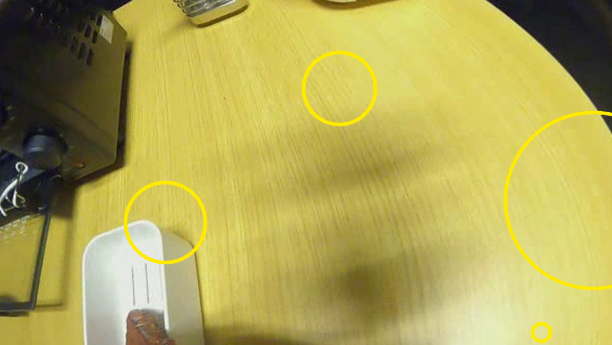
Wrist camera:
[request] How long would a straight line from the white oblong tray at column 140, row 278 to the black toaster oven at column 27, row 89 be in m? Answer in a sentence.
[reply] The Euclidean distance from the white oblong tray at column 140, row 278 to the black toaster oven at column 27, row 89 measures 0.187 meters.
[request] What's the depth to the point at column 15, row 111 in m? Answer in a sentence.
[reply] In camera coordinates, the point at column 15, row 111 has a depth of 0.181 meters.
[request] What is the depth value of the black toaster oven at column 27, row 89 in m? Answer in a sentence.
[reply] The camera sees the black toaster oven at column 27, row 89 at a depth of 0.185 meters.
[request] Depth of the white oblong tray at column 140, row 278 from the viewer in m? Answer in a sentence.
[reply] The distance from the camera to the white oblong tray at column 140, row 278 is 0.211 meters.
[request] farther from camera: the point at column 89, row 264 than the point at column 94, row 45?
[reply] No.
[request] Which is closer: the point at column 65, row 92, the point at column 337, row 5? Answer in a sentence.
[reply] When the point at column 65, row 92 and the point at column 337, row 5 are compared by distance to the camera, the closer is the point at column 65, row 92.
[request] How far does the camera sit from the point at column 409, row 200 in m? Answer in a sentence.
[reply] The point at column 409, row 200 sits 0.205 meters from the camera.
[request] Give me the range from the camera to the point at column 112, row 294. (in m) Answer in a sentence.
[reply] Along the camera's viewing axis, the point at column 112, row 294 is 0.199 meters out.
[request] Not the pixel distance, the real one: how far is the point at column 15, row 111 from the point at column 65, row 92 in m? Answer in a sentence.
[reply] In the real scene, the point at column 15, row 111 and the point at column 65, row 92 are separated by 0.052 meters, point to point.
